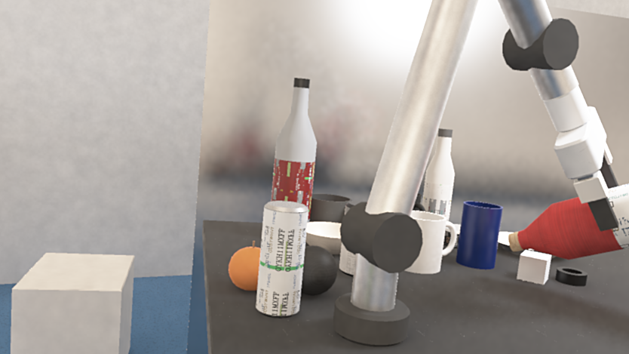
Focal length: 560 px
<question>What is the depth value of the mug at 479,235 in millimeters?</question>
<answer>970</answer>
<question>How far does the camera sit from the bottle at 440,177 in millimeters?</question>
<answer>1185</answer>
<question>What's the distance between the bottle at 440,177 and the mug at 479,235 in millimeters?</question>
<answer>237</answer>
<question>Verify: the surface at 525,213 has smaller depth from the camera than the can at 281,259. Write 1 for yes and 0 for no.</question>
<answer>0</answer>
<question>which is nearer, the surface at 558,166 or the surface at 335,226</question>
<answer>surface at 335,226</answer>
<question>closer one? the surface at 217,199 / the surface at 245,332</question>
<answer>surface at 245,332</answer>
